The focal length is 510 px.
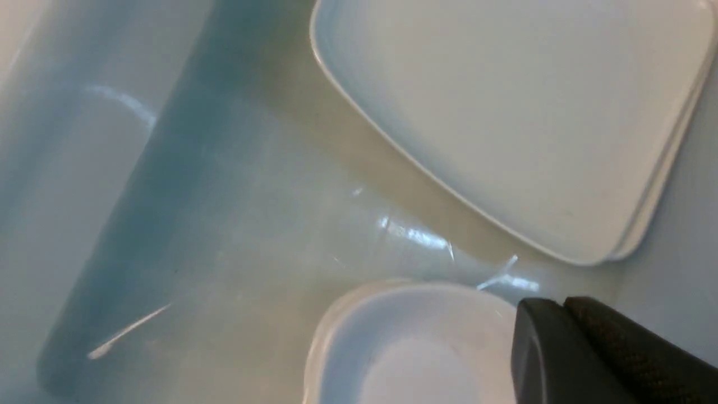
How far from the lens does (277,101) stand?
33.9cm

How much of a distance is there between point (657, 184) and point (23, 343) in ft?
1.30

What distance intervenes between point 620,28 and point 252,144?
0.881ft

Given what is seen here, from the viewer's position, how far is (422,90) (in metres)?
0.32

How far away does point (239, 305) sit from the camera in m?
0.31

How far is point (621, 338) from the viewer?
3.84 inches

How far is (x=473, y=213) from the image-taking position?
0.35 metres

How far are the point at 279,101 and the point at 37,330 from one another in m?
0.20

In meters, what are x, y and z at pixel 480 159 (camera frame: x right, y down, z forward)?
(0.077, -0.032, 0.325)

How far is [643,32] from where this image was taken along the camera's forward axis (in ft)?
1.18

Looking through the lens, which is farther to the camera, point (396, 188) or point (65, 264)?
point (396, 188)

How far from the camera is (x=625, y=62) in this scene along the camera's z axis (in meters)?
0.35

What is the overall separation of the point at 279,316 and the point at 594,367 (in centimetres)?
24.9

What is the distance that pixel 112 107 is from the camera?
0.31 metres

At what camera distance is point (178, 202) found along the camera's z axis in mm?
316

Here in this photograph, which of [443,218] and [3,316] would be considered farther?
[443,218]

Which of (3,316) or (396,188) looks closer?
(3,316)

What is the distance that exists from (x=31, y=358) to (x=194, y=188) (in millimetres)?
130

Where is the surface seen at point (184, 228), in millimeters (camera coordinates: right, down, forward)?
(-109, 13, 315)

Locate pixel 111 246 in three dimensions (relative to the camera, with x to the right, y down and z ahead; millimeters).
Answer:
(-149, 23, 305)

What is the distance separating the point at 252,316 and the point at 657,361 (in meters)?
0.26
